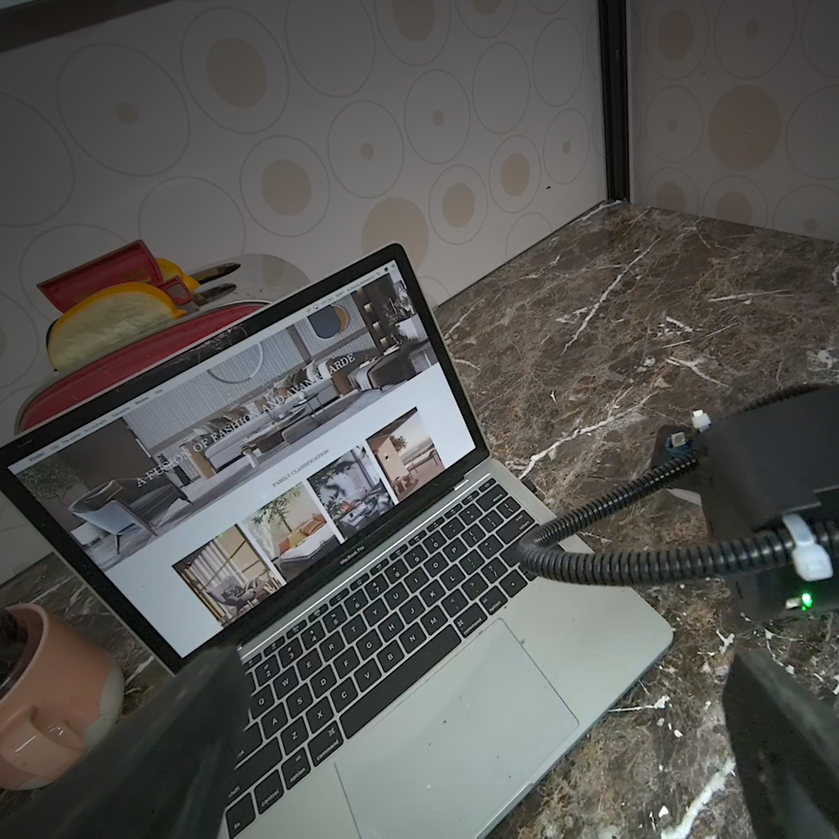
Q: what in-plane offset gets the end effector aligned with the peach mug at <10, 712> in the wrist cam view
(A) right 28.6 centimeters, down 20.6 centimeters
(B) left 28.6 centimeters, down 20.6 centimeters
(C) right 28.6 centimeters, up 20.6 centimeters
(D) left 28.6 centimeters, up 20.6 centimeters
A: (B)
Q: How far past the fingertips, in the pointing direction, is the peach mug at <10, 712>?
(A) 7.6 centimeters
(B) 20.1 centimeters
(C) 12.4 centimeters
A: (C)
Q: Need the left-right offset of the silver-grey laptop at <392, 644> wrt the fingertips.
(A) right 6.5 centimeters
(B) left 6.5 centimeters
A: (B)
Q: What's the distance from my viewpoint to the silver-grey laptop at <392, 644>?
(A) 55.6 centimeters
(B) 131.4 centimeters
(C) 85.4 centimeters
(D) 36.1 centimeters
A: (D)
